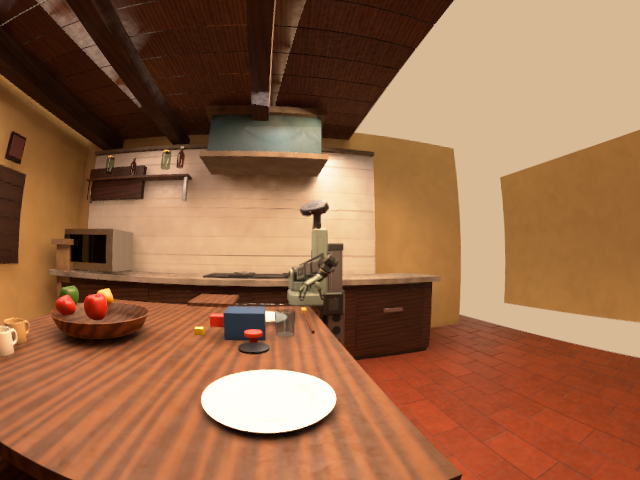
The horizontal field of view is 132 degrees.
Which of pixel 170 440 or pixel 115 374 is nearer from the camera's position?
pixel 170 440

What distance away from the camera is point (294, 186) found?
3.527 metres

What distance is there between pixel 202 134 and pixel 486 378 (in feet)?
15.294

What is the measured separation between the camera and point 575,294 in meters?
3.604

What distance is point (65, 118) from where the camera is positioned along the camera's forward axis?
2024 millimetres

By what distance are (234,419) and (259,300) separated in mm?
2361

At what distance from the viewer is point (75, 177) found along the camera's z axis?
301.7cm

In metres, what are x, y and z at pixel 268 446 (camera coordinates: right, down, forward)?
(-0.087, 0.349, 0.372)

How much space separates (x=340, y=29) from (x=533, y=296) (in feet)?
20.042

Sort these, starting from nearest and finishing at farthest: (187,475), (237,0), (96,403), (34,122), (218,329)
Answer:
(187,475), (96,403), (218,329), (237,0), (34,122)

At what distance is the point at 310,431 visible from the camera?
42.6 centimetres

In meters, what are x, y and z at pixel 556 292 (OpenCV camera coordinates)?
(4.771, 1.059, 4.085)

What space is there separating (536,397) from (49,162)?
593.7 centimetres

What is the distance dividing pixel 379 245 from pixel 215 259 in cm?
231.7

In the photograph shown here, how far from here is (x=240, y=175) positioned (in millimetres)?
3408

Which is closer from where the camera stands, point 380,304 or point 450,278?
point 380,304

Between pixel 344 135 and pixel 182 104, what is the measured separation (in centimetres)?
229.9

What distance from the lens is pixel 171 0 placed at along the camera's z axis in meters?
1.240

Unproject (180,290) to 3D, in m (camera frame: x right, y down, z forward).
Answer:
(-1.450, 0.525, 2.598)

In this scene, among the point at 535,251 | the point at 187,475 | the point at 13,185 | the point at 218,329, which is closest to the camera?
the point at 187,475

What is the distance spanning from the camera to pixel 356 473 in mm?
305

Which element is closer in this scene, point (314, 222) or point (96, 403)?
point (96, 403)

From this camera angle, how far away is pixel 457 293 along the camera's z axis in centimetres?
425.4
